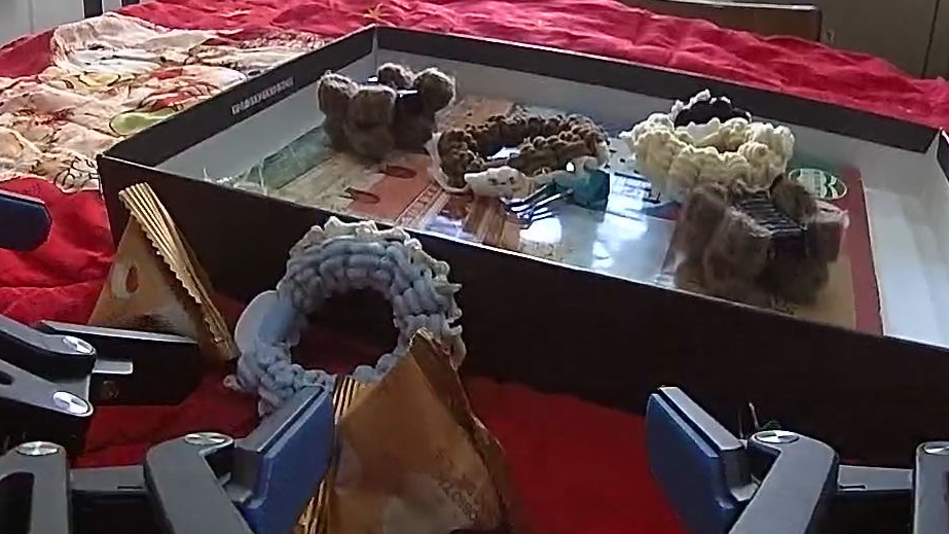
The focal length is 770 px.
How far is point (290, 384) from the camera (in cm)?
19.6
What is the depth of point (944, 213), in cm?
30.4
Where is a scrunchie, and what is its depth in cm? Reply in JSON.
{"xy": [340, 256], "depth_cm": 20.9}
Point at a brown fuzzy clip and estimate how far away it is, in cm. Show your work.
Pixel: (380, 116)
Opposite edges: (325, 121), (450, 101)
Apparent size = √((450 - 325)² + (121 - 101)²) = 127 px
True size ≈ 5.8 cm
Depth = focal length × true size / apparent size = 770 × 5.8 / 127 = 35.2 cm
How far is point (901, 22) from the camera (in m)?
1.251
